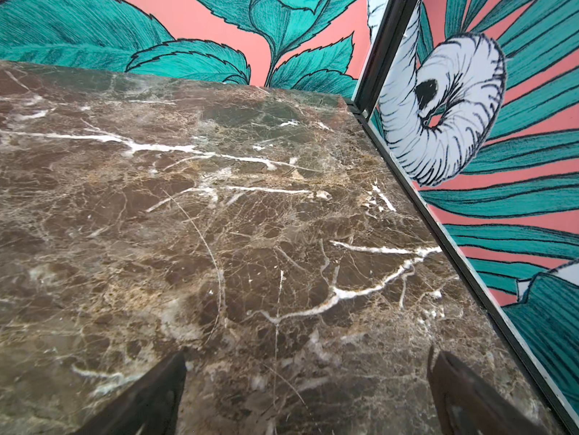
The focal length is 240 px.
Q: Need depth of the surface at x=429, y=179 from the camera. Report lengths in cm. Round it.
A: Roughly 34 cm.
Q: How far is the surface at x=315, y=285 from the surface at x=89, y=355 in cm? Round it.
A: Roughly 14 cm in a straight line.
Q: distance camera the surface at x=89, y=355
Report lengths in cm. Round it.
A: Roughly 14 cm from the viewpoint.
